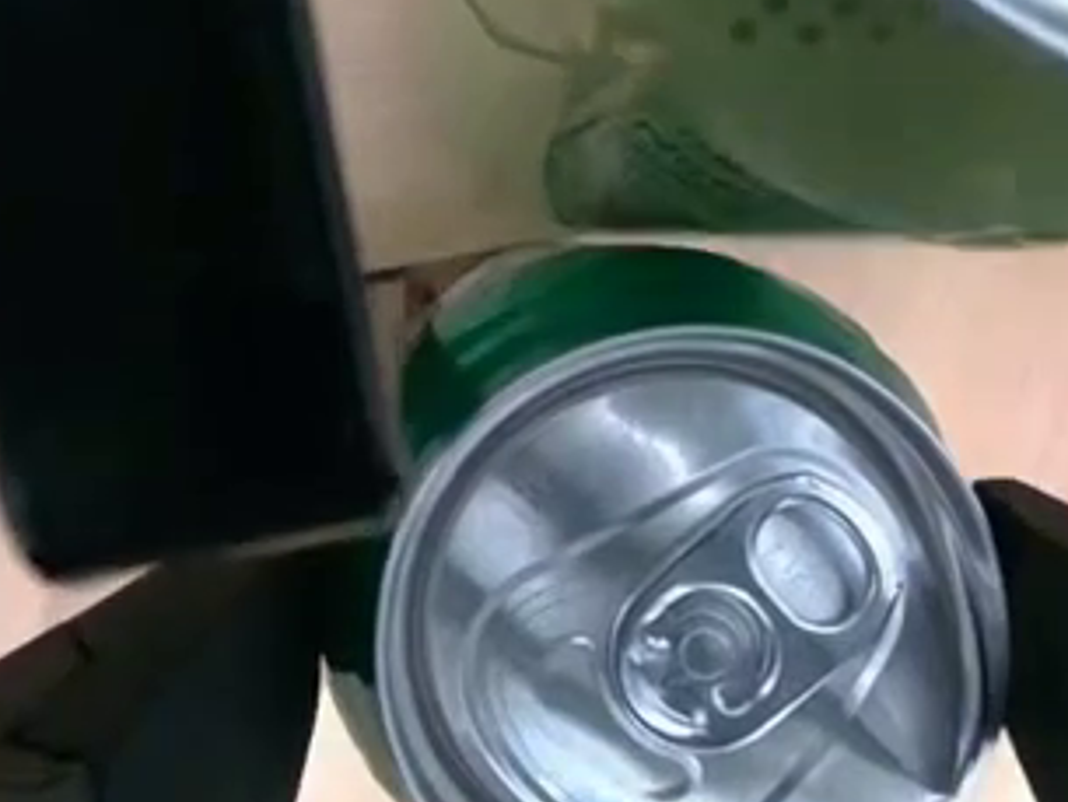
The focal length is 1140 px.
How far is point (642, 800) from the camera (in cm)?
8.9
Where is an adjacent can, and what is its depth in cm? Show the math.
Location: (681, 684)
Edge pixels: (391, 537), (1002, 674)
Size in the image = √((1002 - 391)² + (674 - 537)²) = 626 px
True size ≈ 5.0 cm
Distance from the camera = focal length × true size / size in the image = 1140 × 5.0 / 626 = 9.1 cm
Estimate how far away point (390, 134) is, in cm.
20.1
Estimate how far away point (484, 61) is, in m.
0.20
